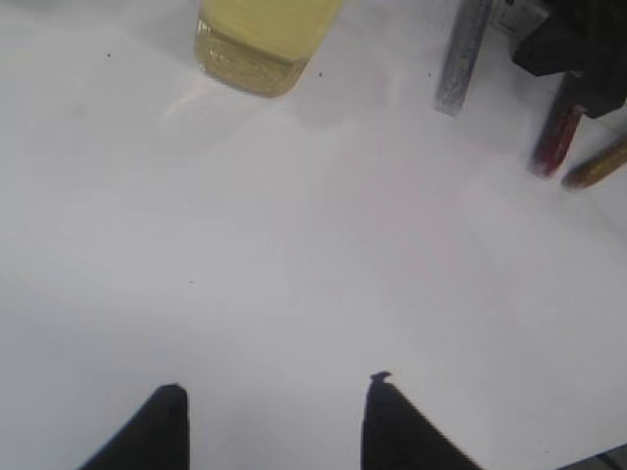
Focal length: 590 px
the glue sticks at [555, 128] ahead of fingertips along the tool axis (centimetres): 26.2
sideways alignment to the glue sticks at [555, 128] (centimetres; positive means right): +16.7
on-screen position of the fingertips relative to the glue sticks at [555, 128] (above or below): below
